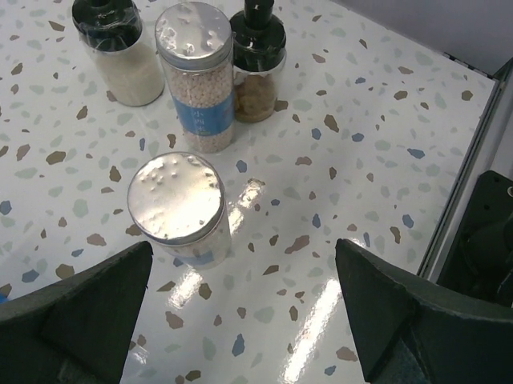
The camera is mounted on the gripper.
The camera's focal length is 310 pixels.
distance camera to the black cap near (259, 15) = 26.0 centimeters
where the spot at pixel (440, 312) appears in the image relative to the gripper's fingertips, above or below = Below
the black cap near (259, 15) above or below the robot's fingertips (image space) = Above
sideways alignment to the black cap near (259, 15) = Right: 0.8 centimeters
